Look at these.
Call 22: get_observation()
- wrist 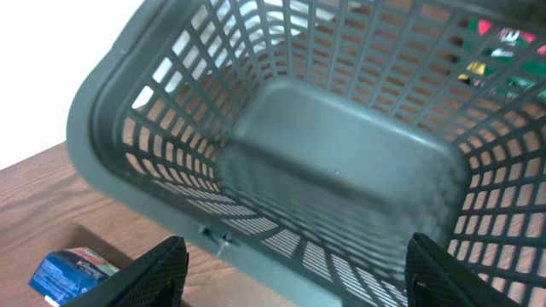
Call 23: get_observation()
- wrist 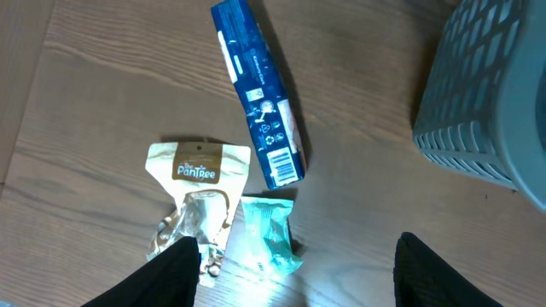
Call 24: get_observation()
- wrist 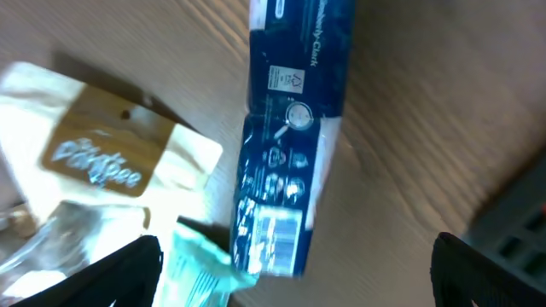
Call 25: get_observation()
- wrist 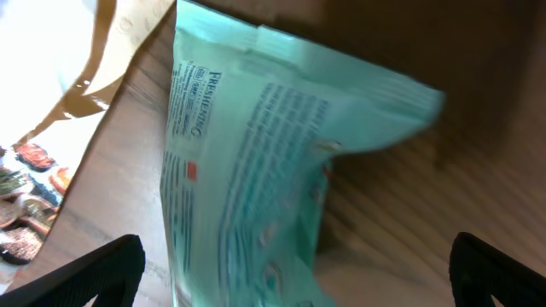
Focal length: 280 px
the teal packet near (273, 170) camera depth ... 7.8 cm
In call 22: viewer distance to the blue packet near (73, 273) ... 38.6 cm
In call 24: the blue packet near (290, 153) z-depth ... 17.4 cm
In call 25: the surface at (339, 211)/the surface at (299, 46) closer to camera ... the surface at (299, 46)
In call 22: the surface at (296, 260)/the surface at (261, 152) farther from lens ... the surface at (261, 152)
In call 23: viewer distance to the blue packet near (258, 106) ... 37.6 cm
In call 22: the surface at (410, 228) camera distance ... 40.1 cm
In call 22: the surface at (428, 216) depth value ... 40.4 cm
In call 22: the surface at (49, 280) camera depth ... 38.5 cm
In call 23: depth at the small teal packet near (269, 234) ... 40.2 cm
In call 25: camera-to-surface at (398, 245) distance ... 13.6 cm
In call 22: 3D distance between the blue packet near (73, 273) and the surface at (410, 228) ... 48.5 cm
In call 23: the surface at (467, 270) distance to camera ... 41.1 cm
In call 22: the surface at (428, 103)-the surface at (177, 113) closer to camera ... the surface at (177, 113)
